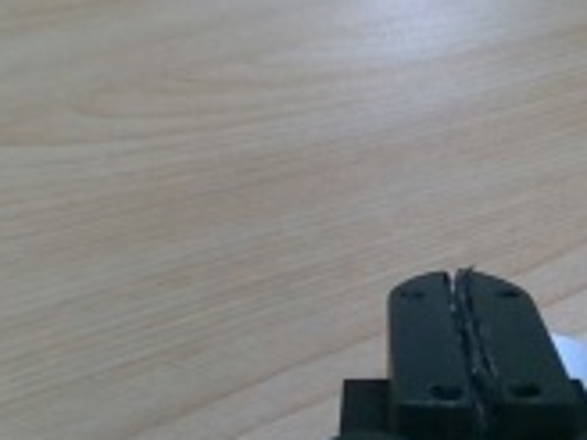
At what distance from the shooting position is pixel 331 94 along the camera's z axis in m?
0.241

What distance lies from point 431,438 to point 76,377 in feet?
0.411

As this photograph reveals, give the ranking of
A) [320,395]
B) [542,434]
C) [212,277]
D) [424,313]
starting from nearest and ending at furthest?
[542,434] < [424,313] < [320,395] < [212,277]

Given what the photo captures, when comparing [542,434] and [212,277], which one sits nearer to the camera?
[542,434]

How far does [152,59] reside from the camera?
0.250 m

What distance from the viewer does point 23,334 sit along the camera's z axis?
0.626ft

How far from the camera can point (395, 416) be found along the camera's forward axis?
0.255 ft

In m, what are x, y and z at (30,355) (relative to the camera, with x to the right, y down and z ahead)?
(-0.061, 0.032, 0.187)

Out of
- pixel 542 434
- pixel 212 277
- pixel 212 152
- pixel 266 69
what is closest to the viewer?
pixel 542 434

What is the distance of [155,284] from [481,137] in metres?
0.104

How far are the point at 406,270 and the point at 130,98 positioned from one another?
0.098 m

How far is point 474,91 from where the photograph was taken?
24.3cm

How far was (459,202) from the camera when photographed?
21.6 cm

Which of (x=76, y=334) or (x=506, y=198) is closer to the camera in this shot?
(x=76, y=334)

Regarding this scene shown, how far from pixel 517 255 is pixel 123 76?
0.128m

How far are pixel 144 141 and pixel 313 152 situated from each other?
0.157 ft

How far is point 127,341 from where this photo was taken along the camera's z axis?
0.621 ft

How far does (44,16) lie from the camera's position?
0.261m

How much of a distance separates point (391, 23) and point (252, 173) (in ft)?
0.260

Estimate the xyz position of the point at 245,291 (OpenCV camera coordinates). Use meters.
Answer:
(-0.012, 0.018, 0.198)

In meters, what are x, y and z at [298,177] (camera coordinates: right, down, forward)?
(0.002, -0.012, 0.221)

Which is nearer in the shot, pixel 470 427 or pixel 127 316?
pixel 470 427

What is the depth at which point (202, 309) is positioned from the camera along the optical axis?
0.195m
